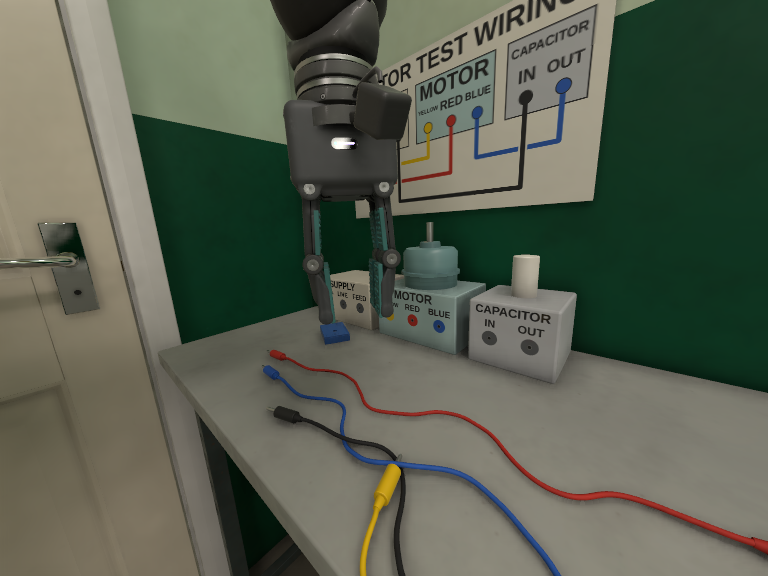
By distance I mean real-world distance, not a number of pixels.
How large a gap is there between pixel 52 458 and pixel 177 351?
255 mm

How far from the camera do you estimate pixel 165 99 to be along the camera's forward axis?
1.984 ft

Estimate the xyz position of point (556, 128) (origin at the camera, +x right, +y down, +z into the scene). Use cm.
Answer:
(25.7, -23.7, 41.1)

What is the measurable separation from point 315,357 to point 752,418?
1.742 ft

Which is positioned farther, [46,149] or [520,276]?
[46,149]

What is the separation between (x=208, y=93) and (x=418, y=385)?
0.81 meters

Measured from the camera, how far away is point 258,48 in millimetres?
733

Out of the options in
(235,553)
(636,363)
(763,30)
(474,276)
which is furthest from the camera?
(235,553)

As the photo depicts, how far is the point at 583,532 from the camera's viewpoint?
19.0cm

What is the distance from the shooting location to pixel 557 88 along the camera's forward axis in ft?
1.32

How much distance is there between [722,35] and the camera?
303 mm

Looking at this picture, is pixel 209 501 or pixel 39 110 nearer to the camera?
pixel 39 110

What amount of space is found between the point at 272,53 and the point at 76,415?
0.94m

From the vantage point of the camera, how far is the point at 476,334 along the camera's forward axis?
0.42 meters

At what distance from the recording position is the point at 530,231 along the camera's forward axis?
464 millimetres

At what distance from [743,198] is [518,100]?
30.2cm

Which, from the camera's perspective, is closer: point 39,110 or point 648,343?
point 648,343

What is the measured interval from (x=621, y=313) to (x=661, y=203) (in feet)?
0.51

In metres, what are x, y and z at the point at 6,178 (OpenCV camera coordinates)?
(-0.551, -0.160, 0.404)

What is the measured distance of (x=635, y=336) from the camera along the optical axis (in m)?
0.40

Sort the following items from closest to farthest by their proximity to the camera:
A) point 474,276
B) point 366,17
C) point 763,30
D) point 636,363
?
point 366,17 < point 763,30 < point 636,363 < point 474,276

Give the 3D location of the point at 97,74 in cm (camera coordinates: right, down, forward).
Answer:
(-46.4, -34.6, 44.8)

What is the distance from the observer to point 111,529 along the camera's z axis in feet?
1.77
